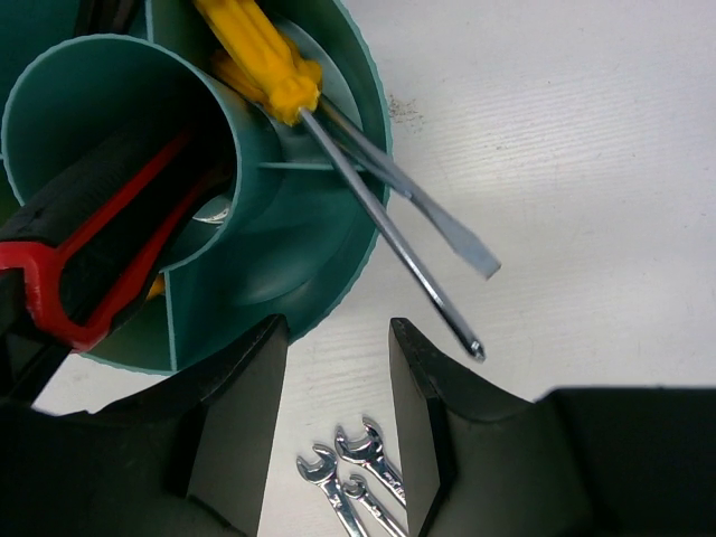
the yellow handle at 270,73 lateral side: left
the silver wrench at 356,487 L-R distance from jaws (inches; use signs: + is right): 0.3
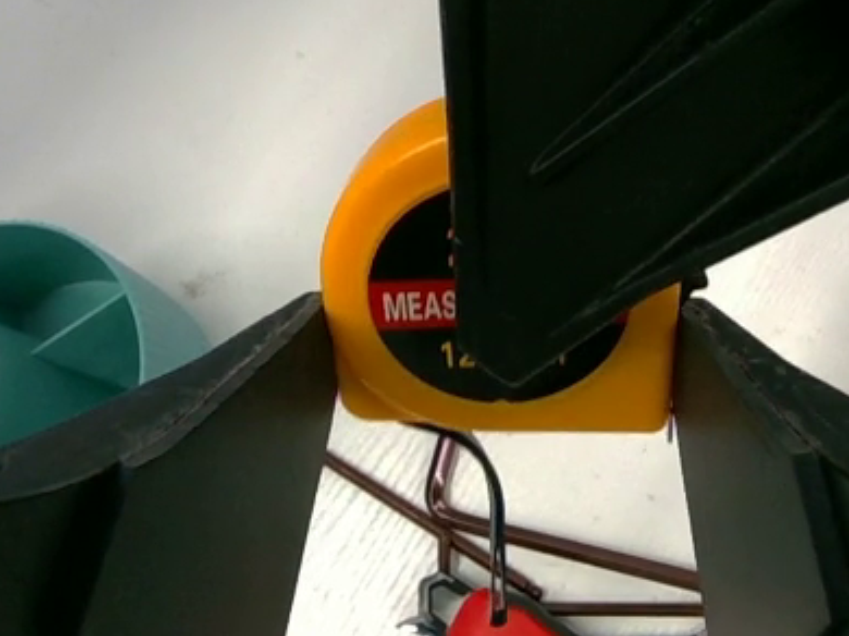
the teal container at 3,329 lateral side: left
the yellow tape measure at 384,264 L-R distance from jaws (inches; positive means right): -0.7
